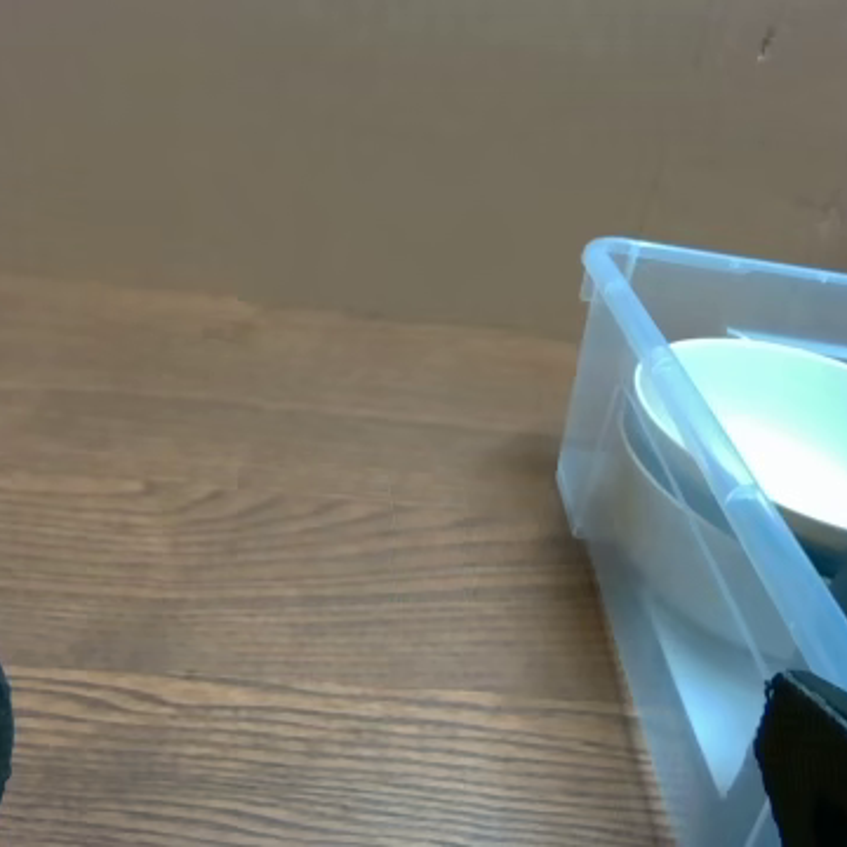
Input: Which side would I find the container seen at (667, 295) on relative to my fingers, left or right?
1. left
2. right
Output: 2
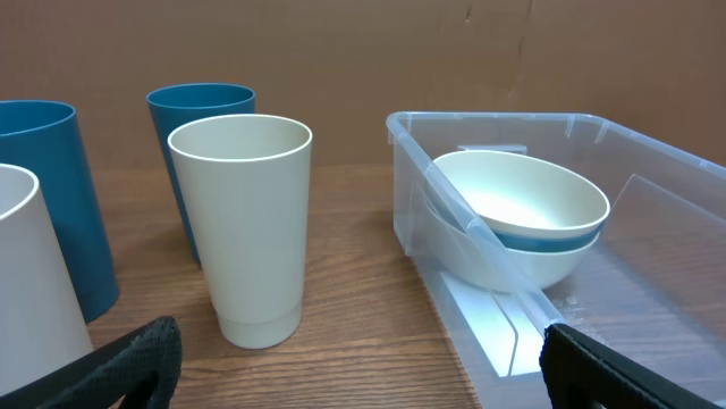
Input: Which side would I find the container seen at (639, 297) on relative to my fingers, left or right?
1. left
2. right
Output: 2
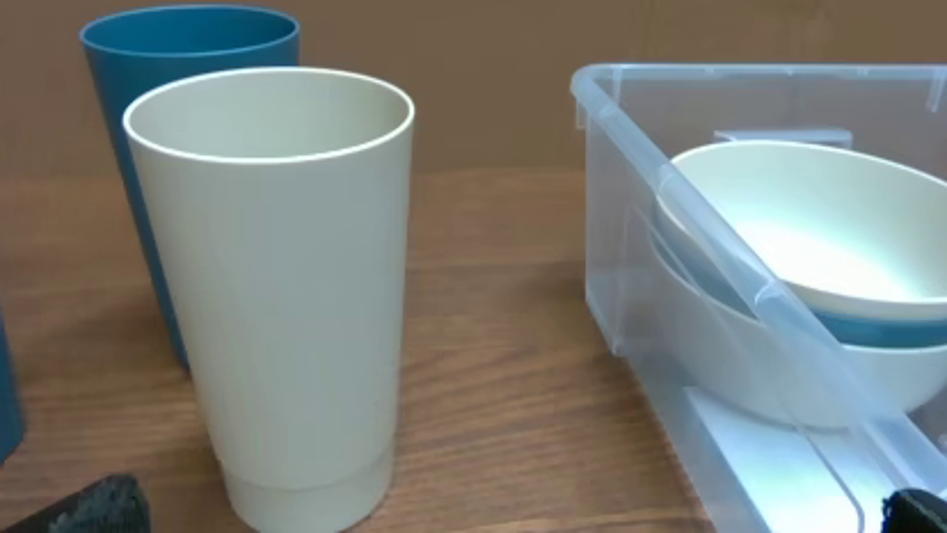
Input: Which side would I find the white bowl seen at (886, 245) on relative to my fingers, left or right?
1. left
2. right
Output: 2
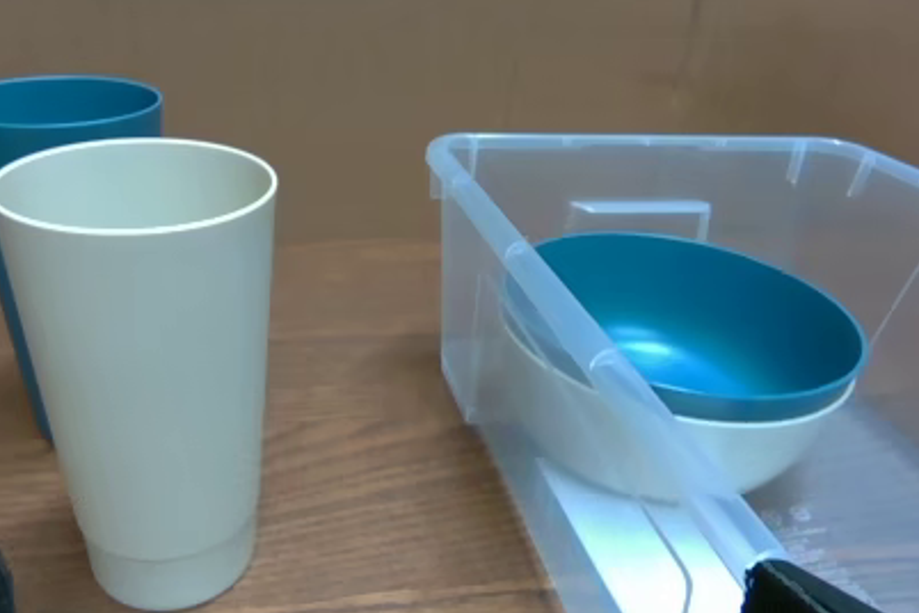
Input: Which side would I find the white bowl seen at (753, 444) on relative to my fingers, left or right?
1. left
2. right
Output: 2
